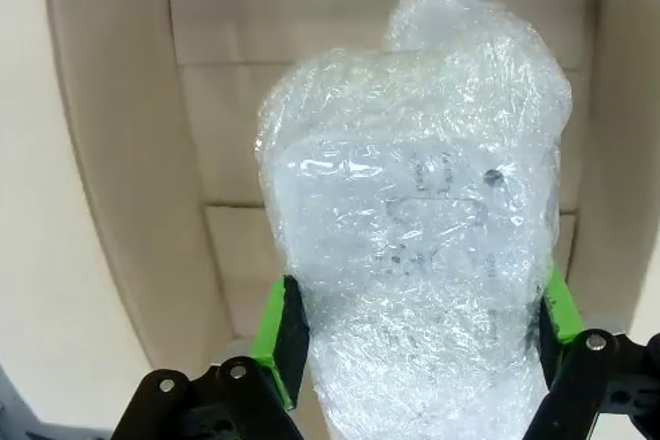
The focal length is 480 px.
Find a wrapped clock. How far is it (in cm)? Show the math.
Pixel: (416, 239)
Opposite edges: (267, 208), (557, 208)
Span in pixels = 557 - 267 = 290 px
Actual span ≈ 7.8 cm
Depth = focal length × actual span / span in pixels = 480 × 7.8 / 290 = 12.9 cm
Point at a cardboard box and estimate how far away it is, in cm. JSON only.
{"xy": [109, 90], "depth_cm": 21.3}
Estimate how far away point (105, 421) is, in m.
0.255
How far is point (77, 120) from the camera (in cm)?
19.1
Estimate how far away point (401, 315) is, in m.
0.130
